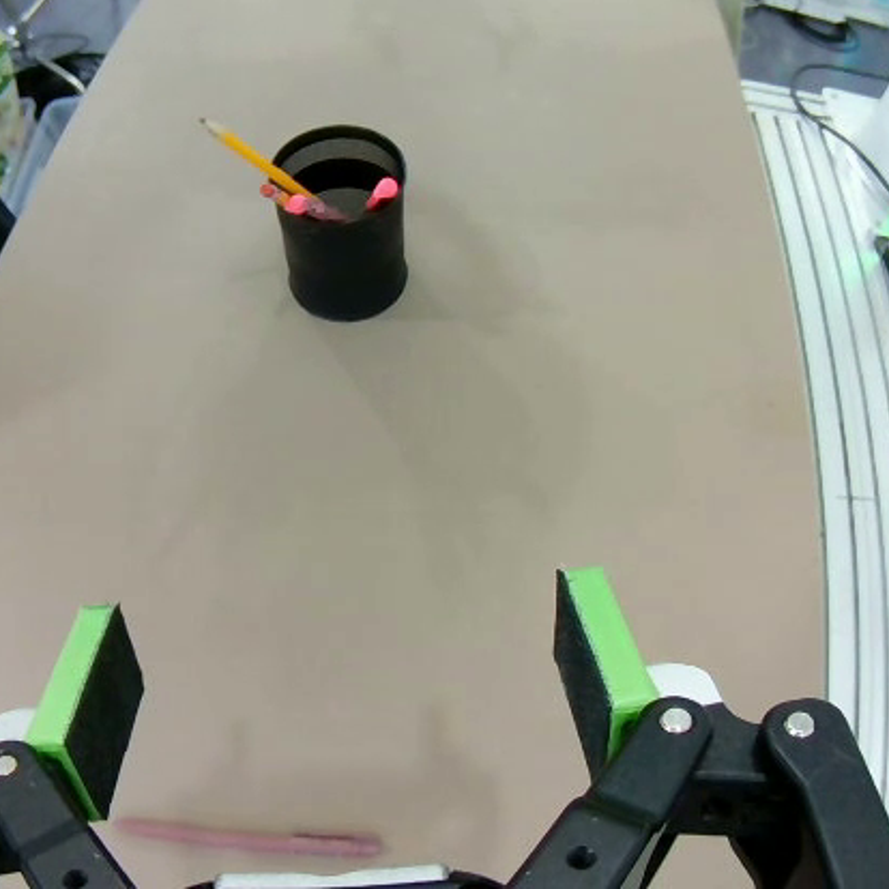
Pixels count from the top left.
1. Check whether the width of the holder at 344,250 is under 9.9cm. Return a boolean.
true
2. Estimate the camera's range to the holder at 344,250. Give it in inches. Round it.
18
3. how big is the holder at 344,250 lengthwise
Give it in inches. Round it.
5
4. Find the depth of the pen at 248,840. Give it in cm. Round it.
36
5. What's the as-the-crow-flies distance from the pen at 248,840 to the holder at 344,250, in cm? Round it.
34
